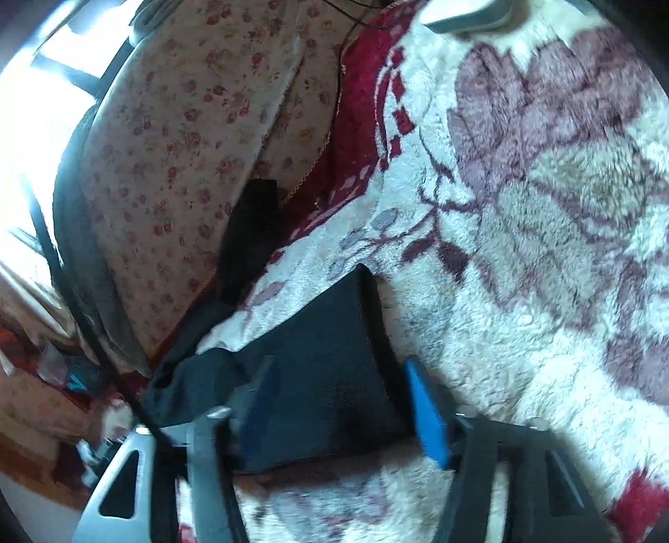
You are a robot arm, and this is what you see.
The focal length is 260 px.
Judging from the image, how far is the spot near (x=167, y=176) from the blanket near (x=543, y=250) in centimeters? approximately 54.7 centimeters
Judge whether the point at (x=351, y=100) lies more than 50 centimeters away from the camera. nope
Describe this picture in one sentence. A gripper with two dark jaws reaches toward a black cloth lying on a fluffy white and red blanket with a flower pattern, with pale floral fabric and a bright window beyond.
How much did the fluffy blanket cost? The photo can't show what the blanket cost, so I can't tell.
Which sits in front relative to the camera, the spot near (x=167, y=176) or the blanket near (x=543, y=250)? the blanket
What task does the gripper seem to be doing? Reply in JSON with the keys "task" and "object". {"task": "handling a piece of cloth, perhaps to pick it up or fold it", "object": "black cloth"}
